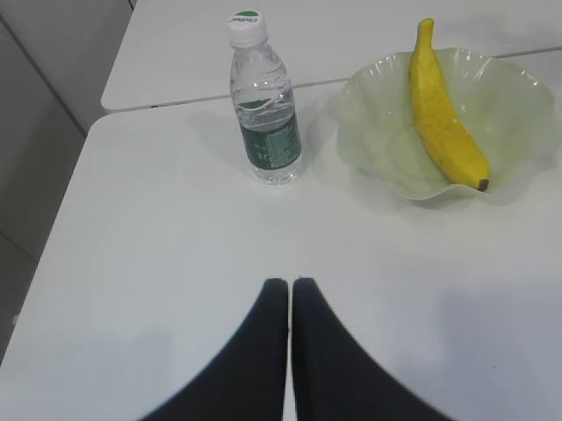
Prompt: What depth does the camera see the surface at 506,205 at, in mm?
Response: 408

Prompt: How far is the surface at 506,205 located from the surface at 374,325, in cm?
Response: 17.5

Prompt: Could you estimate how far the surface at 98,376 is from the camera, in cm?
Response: 36.2

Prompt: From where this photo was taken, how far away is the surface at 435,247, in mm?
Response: 390

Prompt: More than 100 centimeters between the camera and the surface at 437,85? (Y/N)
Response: N

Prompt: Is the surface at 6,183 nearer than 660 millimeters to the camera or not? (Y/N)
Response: N

